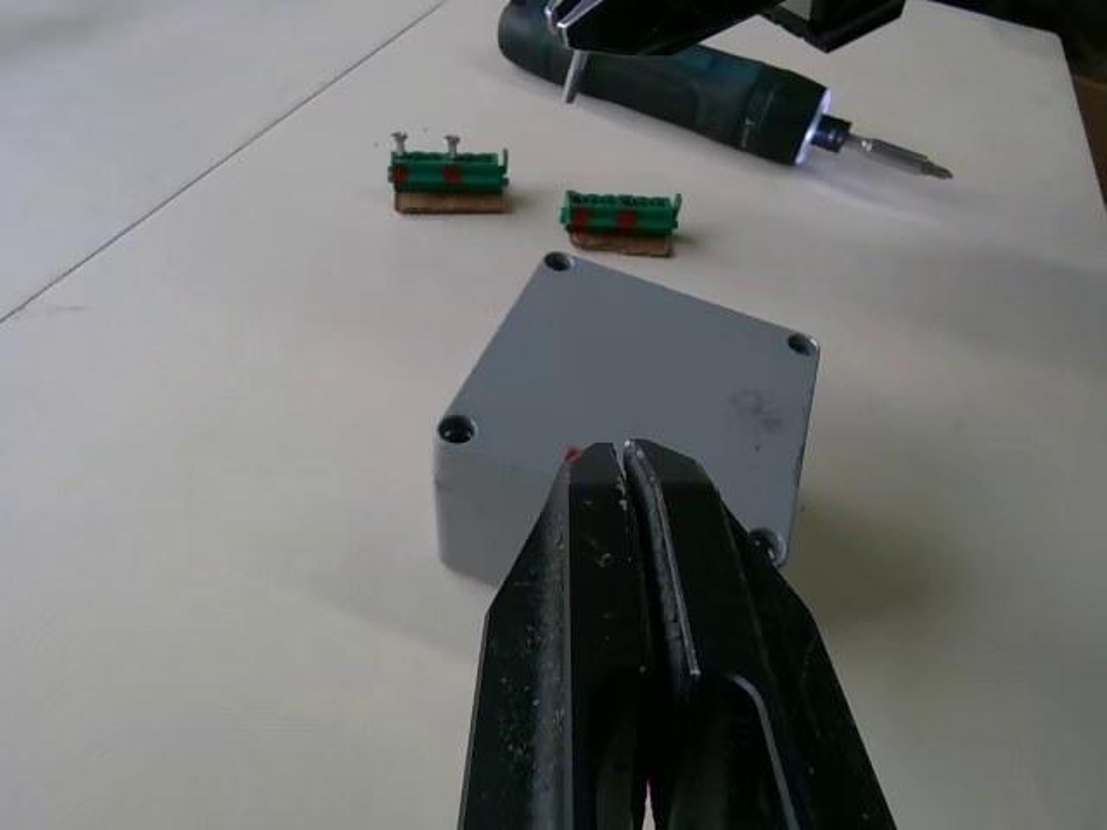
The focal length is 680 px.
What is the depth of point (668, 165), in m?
0.315
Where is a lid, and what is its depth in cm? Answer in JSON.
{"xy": [666, 370], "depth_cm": 16.0}
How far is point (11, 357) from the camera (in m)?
0.208
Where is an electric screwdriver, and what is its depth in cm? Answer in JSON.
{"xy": [692, 89], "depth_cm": 30.9}
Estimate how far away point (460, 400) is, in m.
0.149
